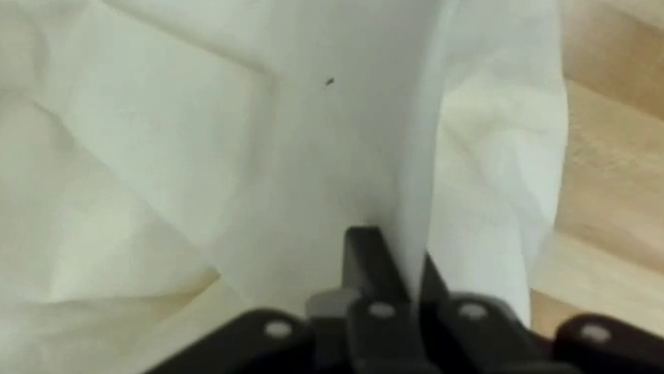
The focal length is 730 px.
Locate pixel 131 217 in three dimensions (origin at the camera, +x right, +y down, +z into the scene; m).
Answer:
(-0.065, 0.010, 0.229)

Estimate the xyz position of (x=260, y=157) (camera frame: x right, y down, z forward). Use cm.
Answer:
(-2.1, -0.9, 21.0)

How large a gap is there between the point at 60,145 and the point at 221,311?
0.242 ft

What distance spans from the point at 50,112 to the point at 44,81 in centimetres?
1.1

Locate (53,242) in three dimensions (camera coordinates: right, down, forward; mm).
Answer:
(-92, 18, 231)

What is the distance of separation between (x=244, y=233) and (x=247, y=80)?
0.147 feet

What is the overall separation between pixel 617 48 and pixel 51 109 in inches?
7.21

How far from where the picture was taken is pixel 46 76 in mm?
216

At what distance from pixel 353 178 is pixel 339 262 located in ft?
0.07

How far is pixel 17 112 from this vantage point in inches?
8.76

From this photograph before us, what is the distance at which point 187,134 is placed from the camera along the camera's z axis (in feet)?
0.71

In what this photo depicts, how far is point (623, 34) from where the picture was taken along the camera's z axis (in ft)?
0.81

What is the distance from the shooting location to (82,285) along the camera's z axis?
0.23 metres

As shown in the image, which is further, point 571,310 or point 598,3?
point 571,310

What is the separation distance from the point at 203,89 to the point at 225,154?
0.02 m

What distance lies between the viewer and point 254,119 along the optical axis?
0.21 meters

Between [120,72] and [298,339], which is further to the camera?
[120,72]

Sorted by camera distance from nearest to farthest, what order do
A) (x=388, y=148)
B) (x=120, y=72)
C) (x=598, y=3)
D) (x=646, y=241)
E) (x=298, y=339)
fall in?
(x=298, y=339) < (x=388, y=148) < (x=120, y=72) < (x=598, y=3) < (x=646, y=241)

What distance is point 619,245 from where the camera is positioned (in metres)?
0.28

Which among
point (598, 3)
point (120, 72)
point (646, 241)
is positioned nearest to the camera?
point (120, 72)

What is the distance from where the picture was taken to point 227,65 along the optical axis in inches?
8.28

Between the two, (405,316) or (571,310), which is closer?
(405,316)

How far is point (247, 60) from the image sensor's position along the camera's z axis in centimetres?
20.9
